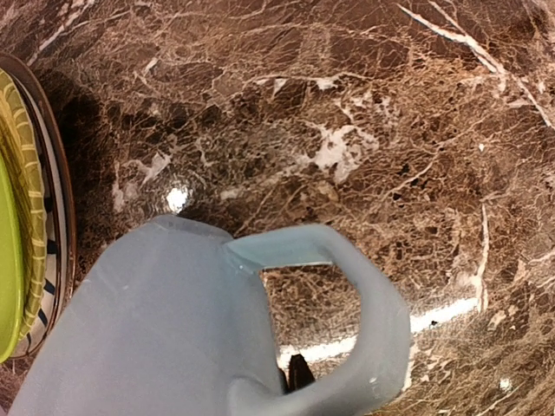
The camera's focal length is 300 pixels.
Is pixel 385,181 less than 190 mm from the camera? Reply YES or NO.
YES
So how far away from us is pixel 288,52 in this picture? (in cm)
Approximately 14 cm.
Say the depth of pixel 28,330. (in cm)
Looks like 11 cm.
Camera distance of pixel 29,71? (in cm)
11 cm or so.
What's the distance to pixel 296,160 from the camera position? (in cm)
The depth is 14 cm.
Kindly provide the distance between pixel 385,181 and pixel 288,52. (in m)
Approximately 0.08 m.
